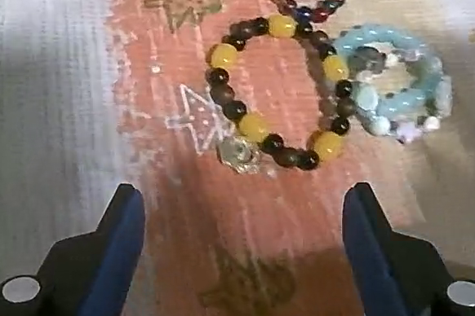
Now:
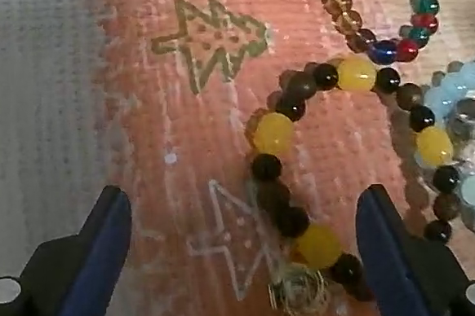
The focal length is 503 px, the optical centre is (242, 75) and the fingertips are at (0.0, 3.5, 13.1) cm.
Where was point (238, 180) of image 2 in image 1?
[200, 85]
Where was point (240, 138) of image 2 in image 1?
[202, 61]
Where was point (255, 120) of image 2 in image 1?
[212, 50]
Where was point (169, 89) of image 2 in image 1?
[155, 30]
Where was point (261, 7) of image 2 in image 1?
out of view
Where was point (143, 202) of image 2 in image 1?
[137, 94]
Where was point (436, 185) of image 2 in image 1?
[337, 94]
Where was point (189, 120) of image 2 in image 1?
[168, 48]
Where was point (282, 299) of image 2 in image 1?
[229, 158]
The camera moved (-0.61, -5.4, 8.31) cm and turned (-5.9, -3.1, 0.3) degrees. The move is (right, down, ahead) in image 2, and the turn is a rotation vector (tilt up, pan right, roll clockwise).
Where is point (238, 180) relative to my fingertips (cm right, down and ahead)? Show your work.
Match in image 1: (200, 85)
Lens distortion: small
With the camera's turn undone = (200, 85) rotated by (5.9, 3.1, -0.3) degrees = (227, 33)
Disparity in y = 33 - 180 = -147 px
Pixels from centre = 33 - 75 = -42 px
Depth = (focal length * move down - pixels from centre * move ahead) / disparity = (503 * (-5.4) - (-42) * 8.31) / (-147) = (-2716.2 - (-349.02)) / (-147) = -2367.18 / (-147) = 16.1 cm
Right of the camera = (x - centre x) * depth / focal length = (238 - 242) * 16.1 / 503 = -0.1 cm
Down from the camera = (y - centre y) * depth / focal length = (180 - 75) * 16.1 / 503 = 3.4 cm
Offset = (right, down, depth) - fingertips = (-0.1, 3.4, 16.1) - (0.0, 3.5, 13.1) = (-0.1, -0.1, 3.0) cm
Between the fingers? no
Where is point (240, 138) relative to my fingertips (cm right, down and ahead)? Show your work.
Match in image 1: (202, 61)
Lens distortion: small
With the camera's turn undone = (202, 61) rotated by (5.9, 3.1, -0.3) degrees = (229, 9)
Disparity in y = 9 - 138 = -129 px
Pixels from centre = 9 - 75 = -66 px
Depth = (focal length * move down - pixels from centre * move ahead) / disparity = (503 * (-5.4) - (-66) * 8.31) / (-129) = (-2716.2 - (-548.46)) / (-129) = -2167.74 / (-129) = 16.8 cm
Right of the camera = (x - centre x) * depth / focal length = (240 - 242) * 16.8 / 503 = -0.1 cm
Down from the camera = (y - centre y) * depth / focal length = (138 - 75) * 16.8 / 503 = 2.1 cm
Offset = (right, down, depth) - fingertips = (-0.1, 2.1, 16.8) - (0.0, 3.5, 13.1) = (-0.1, -1.4, 3.7) cm
Between the fingers? no
